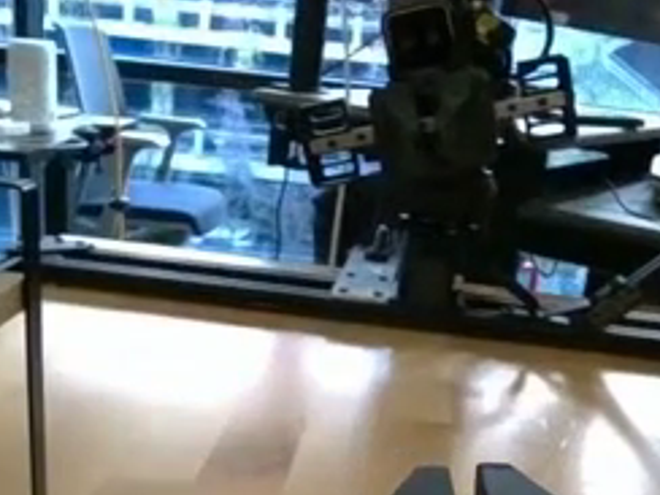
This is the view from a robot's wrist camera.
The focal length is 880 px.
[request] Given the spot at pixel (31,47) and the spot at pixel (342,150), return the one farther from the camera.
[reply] spot at pixel (31,47)
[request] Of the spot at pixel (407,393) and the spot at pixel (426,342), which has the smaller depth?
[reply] spot at pixel (407,393)
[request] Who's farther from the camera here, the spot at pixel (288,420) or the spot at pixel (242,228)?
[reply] spot at pixel (242,228)
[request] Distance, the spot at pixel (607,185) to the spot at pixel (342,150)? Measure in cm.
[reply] 66.5
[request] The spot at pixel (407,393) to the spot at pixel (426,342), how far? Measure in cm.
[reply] 11.5
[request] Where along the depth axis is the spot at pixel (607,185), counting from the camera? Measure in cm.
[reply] 117.2
